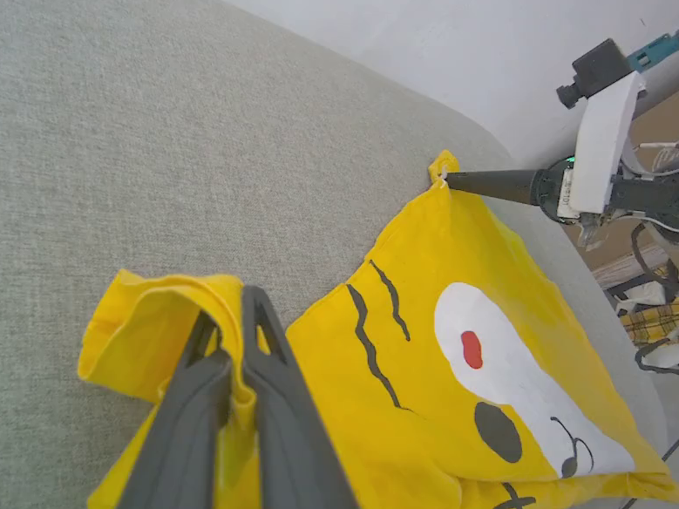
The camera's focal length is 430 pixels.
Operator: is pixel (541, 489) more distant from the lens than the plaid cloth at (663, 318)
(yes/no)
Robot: no
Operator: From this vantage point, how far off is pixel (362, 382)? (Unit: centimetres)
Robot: 20.4 centimetres.
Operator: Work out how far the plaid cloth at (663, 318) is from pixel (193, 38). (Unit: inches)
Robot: ~50.2 inches
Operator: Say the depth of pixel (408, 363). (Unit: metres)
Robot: 0.234 metres, roughly.
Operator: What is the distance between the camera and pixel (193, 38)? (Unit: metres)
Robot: It's about 0.264 metres away.
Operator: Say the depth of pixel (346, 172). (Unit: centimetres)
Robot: Around 29.5 centimetres.
